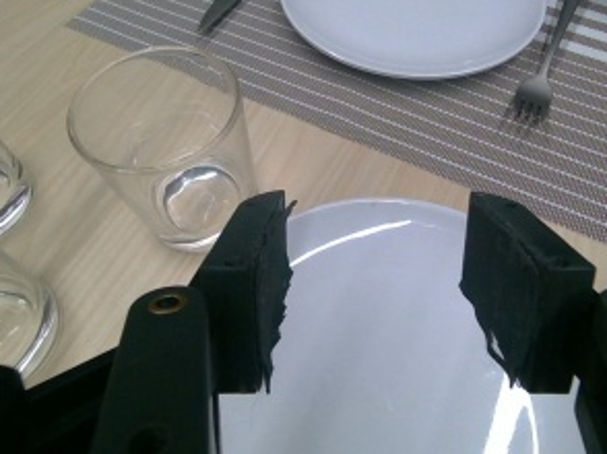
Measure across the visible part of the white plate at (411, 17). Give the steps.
Real size ≈ 18.5 cm
Edges: (288, 18), (541, 18)
Size in the image = 541 − 288 = 253 px
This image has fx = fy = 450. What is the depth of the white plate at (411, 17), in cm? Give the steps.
Distance from the camera = focal length × real size / size in the image = 450 × 18.5 / 253 = 32.9 cm
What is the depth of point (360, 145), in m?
0.287
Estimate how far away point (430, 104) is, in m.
0.305
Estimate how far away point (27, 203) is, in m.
0.264
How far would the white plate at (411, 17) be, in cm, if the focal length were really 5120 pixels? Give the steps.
Distance from the camera = focal length × real size / size in the image = 5120 × 18.5 / 253 = 374.4 cm
